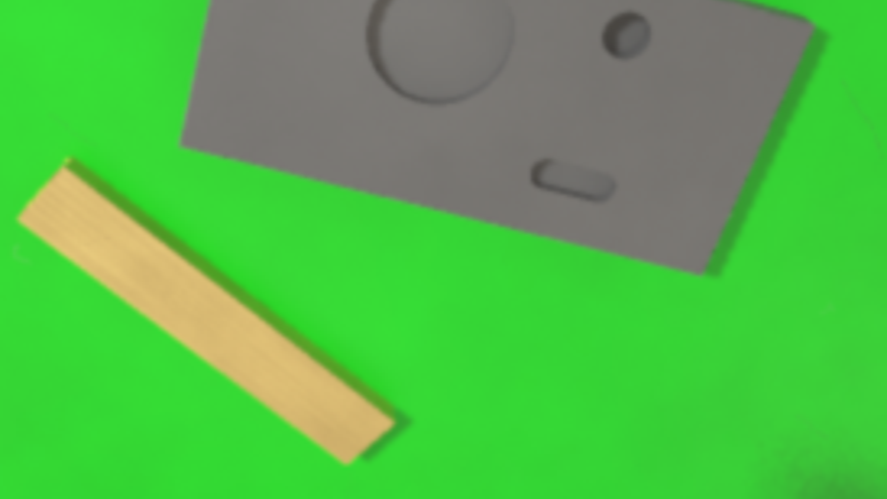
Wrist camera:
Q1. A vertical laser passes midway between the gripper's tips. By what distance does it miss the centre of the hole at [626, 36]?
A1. 45 mm.

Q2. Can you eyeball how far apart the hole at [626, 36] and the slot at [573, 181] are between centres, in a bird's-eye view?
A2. 35 mm.

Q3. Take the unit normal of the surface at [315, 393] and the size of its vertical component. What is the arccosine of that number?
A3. 0 degrees.

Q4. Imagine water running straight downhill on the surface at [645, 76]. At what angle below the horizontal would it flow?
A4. 1 degree.

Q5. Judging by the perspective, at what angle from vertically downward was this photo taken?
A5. 28 degrees.

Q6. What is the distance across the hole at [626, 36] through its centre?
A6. 10 mm.

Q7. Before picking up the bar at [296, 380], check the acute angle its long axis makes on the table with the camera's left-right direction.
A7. 45 degrees.

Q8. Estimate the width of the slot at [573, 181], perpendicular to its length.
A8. 7 mm.

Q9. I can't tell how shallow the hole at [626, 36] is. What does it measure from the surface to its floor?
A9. 6 mm.

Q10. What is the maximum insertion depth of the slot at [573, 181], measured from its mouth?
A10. 4 mm.

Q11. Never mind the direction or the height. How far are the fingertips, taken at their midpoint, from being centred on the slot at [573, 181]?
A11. 44 mm.

